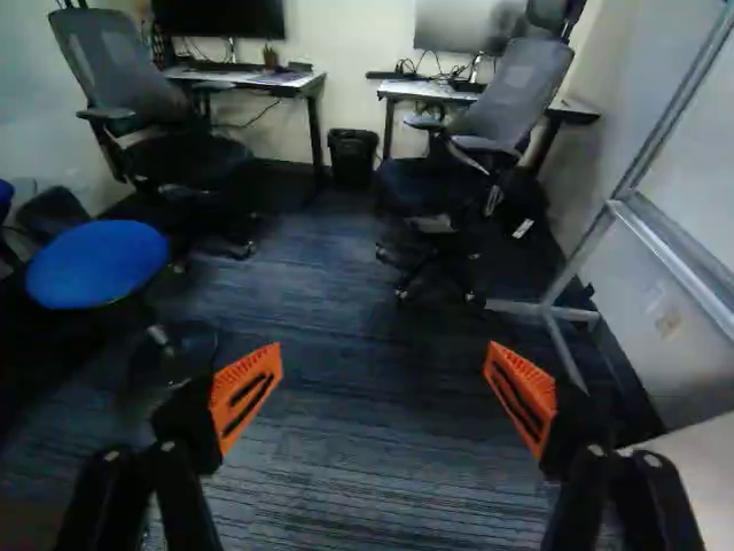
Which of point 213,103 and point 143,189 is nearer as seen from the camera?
point 143,189

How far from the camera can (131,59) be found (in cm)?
118.9

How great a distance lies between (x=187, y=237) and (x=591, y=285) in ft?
7.407

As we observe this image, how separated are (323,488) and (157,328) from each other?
77.9 centimetres

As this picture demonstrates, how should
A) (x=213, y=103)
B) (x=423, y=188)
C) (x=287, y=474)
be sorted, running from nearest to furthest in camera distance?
(x=287, y=474) < (x=423, y=188) < (x=213, y=103)

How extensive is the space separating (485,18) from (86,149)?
2436 mm

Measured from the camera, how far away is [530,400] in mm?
130

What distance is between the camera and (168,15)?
5.396 ft

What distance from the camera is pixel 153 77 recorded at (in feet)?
4.116

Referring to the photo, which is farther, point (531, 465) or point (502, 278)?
point (502, 278)

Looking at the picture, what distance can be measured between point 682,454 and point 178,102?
7.810 feet

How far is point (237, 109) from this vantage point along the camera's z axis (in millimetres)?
2130

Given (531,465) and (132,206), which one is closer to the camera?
(531,465)

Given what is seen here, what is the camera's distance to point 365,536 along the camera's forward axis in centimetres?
79.4

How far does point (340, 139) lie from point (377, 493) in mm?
2122

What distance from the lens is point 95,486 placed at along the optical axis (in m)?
0.088

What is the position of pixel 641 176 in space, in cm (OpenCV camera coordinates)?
(82.6, -34.5, 83.3)

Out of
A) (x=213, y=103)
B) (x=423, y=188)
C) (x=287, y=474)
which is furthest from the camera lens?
(x=213, y=103)

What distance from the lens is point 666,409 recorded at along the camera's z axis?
94.6 centimetres

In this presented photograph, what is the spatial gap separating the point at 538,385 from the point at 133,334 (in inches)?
60.59

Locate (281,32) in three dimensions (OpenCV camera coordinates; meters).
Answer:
(-0.598, -1.604, 1.699)

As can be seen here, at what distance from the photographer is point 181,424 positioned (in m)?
0.110

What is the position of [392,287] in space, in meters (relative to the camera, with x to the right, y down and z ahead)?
(0.088, 0.004, 1.498)
